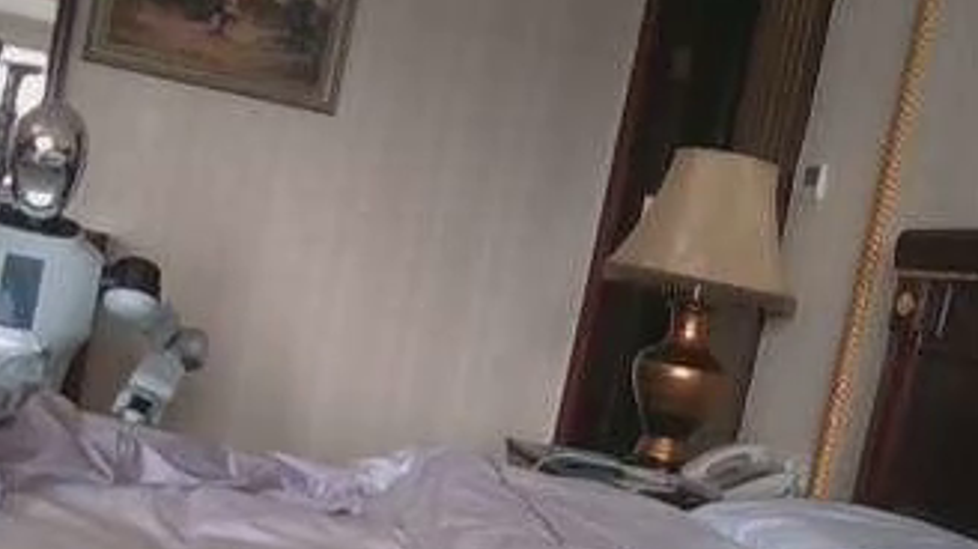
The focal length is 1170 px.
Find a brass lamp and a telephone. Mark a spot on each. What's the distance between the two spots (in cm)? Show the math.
Brass lamp: pixel (705, 243), depth ≈ 252.4 cm
Telephone: pixel (737, 472), depth ≈ 235.0 cm
Gap across the image ≈ 48.1 cm
Depth gap = 252.4 − 235.0 = 17.4 cm
Distance = √(gap across the image² + depth gap²) = √(48.1² + 17.4²) = 51.2 cm
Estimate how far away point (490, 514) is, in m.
1.394
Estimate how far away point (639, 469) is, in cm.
253.2
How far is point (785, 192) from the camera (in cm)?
279.4
